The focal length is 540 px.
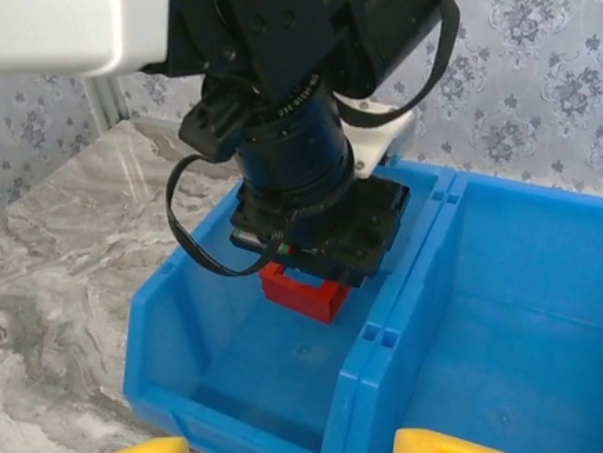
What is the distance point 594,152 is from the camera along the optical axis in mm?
545

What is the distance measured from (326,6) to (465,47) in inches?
14.39

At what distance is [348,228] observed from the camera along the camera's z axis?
1.030 ft

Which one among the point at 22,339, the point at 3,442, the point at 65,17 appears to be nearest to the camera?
the point at 65,17

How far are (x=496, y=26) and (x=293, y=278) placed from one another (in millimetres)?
316

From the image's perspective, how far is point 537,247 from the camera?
1.322 ft

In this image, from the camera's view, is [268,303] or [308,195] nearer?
[308,195]

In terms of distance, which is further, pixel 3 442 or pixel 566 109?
pixel 566 109

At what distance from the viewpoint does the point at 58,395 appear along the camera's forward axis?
0.411 meters

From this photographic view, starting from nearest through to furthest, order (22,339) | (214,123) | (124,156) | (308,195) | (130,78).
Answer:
(214,123) → (308,195) → (22,339) → (124,156) → (130,78)

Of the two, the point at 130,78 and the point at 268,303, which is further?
the point at 130,78

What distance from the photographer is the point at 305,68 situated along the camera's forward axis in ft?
0.686

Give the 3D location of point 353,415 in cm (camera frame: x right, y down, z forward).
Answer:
(2.7, 9.9, 27.7)

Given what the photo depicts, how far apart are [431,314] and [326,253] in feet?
0.371

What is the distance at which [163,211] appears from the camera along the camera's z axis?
0.586 metres

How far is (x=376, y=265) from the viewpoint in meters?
0.301

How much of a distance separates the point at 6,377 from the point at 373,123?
1.170 feet

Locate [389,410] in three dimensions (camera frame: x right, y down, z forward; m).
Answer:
(0.051, 0.108, 0.310)

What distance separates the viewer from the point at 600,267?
38.8 centimetres

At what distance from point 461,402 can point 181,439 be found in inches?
13.20

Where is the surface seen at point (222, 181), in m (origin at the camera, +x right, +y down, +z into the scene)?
(-0.091, -0.051, 0.622)

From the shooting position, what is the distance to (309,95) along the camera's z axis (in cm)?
22.8

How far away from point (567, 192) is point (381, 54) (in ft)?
0.671
